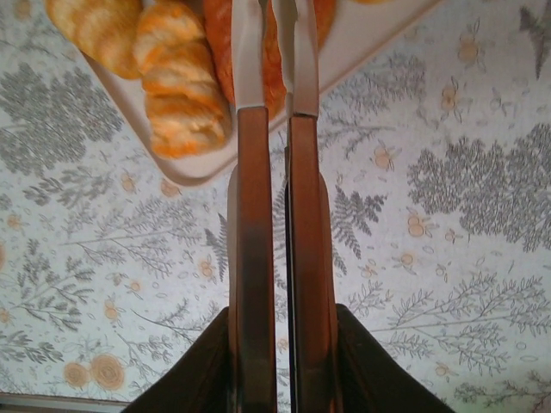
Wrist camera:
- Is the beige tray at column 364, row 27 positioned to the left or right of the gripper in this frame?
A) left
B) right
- B) right
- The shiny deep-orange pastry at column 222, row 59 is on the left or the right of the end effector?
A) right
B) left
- B) left
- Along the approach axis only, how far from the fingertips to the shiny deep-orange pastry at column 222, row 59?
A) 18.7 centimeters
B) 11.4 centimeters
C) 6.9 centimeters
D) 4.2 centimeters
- A) 18.7 centimeters
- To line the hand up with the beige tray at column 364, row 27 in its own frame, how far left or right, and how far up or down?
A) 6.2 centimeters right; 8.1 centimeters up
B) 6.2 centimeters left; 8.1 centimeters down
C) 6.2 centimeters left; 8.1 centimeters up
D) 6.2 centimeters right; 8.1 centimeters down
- A) 6.2 centimeters right; 8.1 centimeters up
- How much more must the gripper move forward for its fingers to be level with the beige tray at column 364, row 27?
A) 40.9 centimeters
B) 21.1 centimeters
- B) 21.1 centimeters
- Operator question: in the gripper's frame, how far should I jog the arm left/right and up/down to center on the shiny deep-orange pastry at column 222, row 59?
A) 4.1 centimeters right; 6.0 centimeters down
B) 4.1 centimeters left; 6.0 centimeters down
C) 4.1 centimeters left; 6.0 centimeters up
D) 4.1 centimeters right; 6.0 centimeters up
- C) 4.1 centimeters left; 6.0 centimeters up
